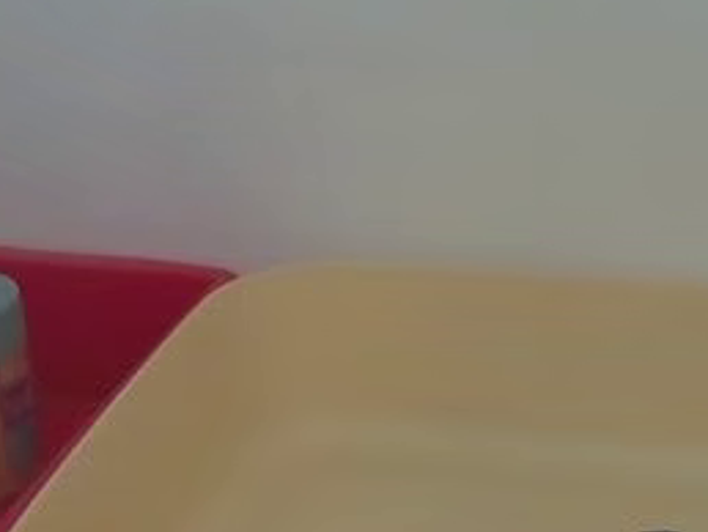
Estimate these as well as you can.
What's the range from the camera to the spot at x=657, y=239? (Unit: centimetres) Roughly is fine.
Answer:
42cm
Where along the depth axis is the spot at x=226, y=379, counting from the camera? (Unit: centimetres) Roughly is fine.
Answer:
41cm
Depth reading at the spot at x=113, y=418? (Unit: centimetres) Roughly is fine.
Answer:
31cm
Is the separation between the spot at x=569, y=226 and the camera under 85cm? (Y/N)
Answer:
Y
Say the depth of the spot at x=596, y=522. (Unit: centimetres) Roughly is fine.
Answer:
39cm
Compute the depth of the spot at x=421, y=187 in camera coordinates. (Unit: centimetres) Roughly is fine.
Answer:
44cm
